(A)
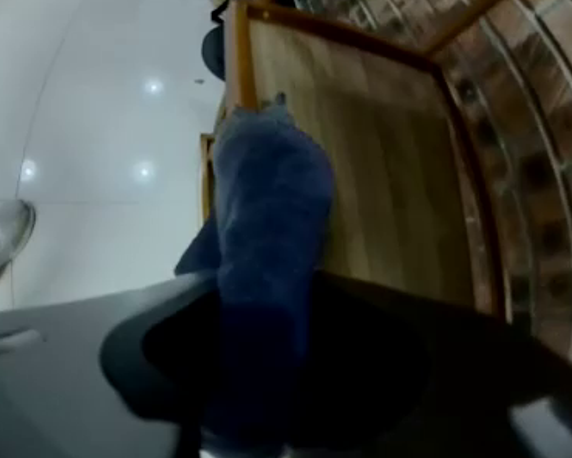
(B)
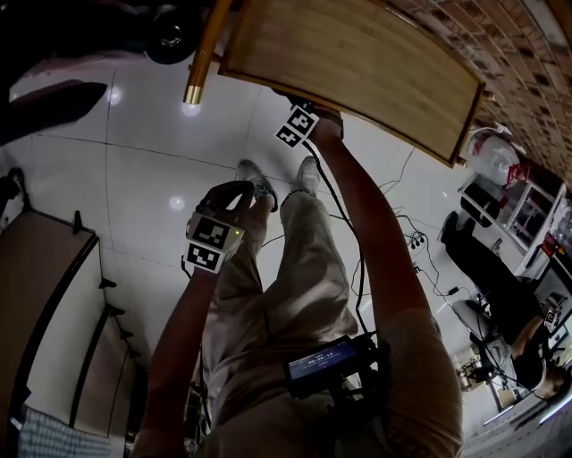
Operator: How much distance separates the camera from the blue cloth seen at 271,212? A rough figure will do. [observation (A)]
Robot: About 9 centimetres
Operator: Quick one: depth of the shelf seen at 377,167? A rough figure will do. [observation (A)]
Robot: About 19 centimetres
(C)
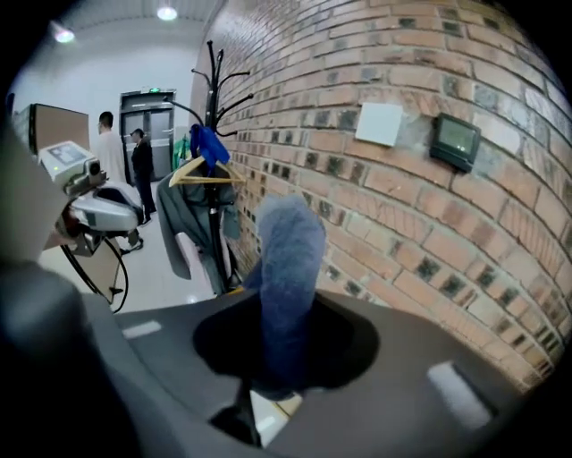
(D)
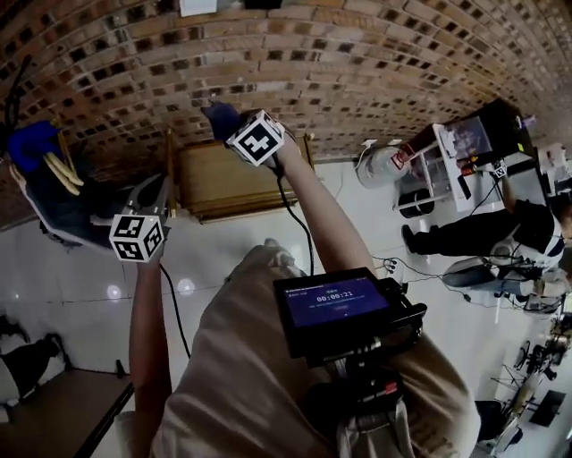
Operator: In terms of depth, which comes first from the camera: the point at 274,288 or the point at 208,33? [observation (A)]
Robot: The point at 274,288
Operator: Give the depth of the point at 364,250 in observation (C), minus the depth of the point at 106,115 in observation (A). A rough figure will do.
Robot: -13 centimetres
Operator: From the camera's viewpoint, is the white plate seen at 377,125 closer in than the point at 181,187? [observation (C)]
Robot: Yep
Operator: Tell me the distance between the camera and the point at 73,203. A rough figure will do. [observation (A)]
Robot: About 41 centimetres
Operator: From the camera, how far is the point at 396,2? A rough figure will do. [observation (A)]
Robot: About 30 centimetres
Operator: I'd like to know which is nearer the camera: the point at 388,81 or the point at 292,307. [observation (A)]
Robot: The point at 292,307
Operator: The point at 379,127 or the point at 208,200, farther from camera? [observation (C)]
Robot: The point at 208,200
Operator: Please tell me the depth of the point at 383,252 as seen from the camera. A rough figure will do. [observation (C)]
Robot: About 28 centimetres
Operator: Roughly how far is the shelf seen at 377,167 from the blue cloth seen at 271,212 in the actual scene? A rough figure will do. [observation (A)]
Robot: About 13 centimetres
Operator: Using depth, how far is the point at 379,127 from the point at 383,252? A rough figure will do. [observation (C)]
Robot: About 28 centimetres
